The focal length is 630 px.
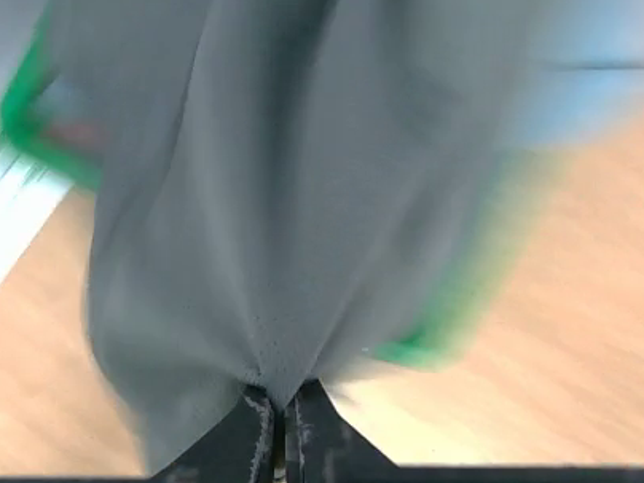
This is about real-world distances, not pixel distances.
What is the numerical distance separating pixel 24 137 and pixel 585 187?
304 millimetres

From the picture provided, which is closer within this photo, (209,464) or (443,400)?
(209,464)

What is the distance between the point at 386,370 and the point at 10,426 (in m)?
0.219

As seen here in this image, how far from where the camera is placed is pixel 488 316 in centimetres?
36.6

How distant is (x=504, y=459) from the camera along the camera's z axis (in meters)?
0.362

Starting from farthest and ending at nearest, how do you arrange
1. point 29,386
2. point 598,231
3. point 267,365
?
point 598,231
point 29,386
point 267,365

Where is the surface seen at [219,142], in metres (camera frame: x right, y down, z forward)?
(-0.031, -0.029, 0.189)

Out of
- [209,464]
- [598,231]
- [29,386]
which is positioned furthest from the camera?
[598,231]

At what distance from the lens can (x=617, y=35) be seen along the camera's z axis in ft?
1.214

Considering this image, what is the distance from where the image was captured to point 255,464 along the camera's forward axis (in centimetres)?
8.3

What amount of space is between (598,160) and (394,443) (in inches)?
8.05

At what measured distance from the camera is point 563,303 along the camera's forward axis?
1.214 ft

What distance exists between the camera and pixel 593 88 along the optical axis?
14.60 inches

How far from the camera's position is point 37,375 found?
0.345 m

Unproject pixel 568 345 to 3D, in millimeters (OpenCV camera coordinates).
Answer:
(145, 61, 369)

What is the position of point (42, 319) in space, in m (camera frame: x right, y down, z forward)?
(-0.159, 0.044, 0.347)

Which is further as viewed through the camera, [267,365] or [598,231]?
[598,231]

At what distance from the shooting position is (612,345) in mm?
370

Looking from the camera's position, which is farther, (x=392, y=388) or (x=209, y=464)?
(x=392, y=388)

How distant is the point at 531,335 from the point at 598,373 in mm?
47

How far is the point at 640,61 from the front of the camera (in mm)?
379

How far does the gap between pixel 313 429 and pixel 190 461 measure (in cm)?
2.2

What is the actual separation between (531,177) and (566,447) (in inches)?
6.32
